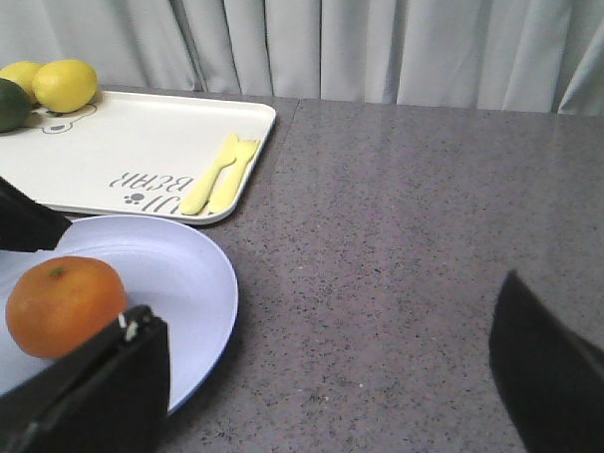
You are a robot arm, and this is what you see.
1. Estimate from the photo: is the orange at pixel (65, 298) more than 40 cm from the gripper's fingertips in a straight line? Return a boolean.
False
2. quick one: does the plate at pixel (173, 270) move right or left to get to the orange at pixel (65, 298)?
Left.
